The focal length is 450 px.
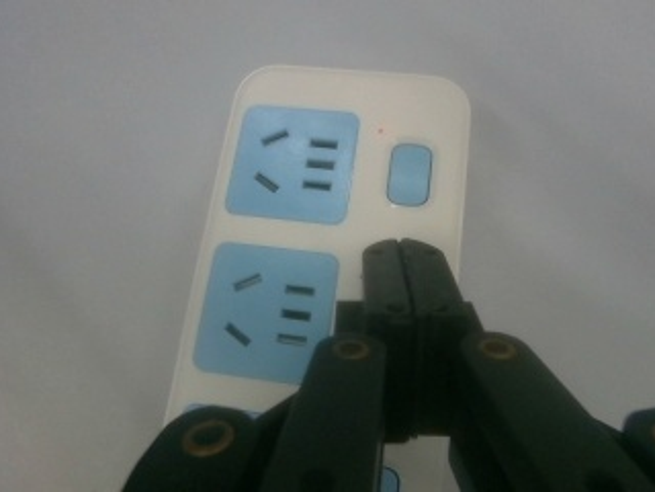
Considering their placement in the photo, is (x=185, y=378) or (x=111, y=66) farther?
(x=111, y=66)

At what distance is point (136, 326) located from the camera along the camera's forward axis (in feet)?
0.50

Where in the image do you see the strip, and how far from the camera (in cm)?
(285,206), 12.4 cm

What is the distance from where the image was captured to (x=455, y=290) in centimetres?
8.0

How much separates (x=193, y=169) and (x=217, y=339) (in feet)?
0.24

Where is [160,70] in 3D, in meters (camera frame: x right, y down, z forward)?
(-0.064, -0.068, 0.177)

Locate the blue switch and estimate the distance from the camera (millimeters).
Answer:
(408,175), 122 millimeters

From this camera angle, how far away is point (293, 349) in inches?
4.50

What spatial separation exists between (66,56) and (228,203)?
115 mm

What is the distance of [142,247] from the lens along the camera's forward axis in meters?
0.16

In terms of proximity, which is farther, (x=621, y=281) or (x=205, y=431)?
(x=621, y=281)

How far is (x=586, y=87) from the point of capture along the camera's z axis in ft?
0.50

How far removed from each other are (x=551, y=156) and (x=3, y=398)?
0.658 ft

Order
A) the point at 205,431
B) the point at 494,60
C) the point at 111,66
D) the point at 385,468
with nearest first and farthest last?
1. the point at 205,431
2. the point at 385,468
3. the point at 494,60
4. the point at 111,66

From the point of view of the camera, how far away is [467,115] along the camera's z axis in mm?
125

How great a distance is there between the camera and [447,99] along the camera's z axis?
0.13 meters

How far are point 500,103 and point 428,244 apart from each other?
0.241 ft

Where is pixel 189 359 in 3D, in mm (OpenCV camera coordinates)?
(-35, 29, 117)

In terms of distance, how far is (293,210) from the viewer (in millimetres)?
123
